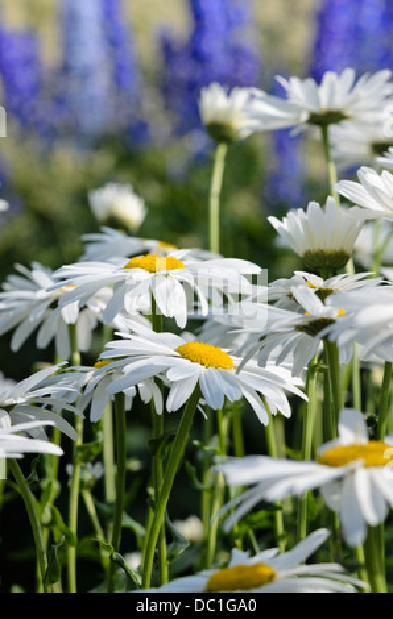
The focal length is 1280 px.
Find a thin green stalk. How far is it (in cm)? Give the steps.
Pixel: (157, 458)
Edge pixels: (152, 295), (162, 582)
Size in pixels = √((162 − 152)² + (582 − 295)²) = 287 px
Physical size ≈ 13.1 cm
Depth = focal length × physical size ÷ size in pixels = 1280 × 13.1 ÷ 287 = 58.4 cm
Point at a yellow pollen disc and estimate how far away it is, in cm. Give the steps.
Pixel: (240, 578)
Edge pixels: (206, 585), (274, 572)
Size in pixels = √((274 − 206)² + (585 − 572)²) = 69 px
Physical size ≈ 2.3 cm
Depth = focal length × physical size ÷ size in pixels = 1280 × 2.3 ÷ 69 = 42.7 cm
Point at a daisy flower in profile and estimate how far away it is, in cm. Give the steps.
Pixel: (269, 573)
Edge pixels: (132, 592), (359, 581)
Size in pixels = √((359 − 132)² + (592 − 581)²) = 227 px
Physical size ≈ 7.7 cm
Depth = focal length × physical size ÷ size in pixels = 1280 × 7.7 ÷ 227 = 43.4 cm
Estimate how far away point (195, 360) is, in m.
0.532
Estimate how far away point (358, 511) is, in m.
0.387
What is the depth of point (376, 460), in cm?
41.1
